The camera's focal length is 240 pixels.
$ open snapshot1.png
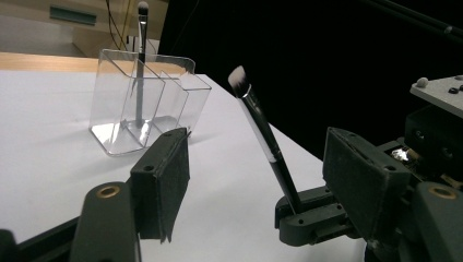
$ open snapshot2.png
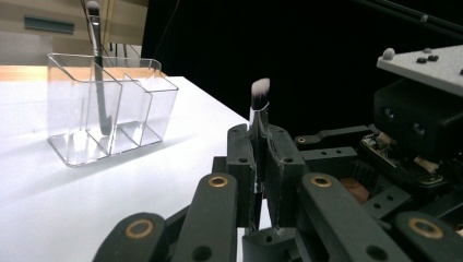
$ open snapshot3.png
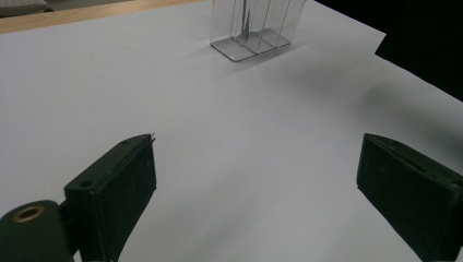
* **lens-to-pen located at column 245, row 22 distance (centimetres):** 28.4
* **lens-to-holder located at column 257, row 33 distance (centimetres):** 30.8
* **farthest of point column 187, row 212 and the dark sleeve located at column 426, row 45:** dark sleeve located at column 426, row 45
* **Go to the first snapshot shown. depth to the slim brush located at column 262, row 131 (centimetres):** 10.1
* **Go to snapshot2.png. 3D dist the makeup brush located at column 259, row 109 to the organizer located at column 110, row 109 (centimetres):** 20.5
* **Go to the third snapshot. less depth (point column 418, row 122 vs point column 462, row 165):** point column 462, row 165
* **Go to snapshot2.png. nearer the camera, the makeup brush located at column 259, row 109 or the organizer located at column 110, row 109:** makeup brush
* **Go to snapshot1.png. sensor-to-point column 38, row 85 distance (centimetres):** 31.1
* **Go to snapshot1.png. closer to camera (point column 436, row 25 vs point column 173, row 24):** point column 436, row 25
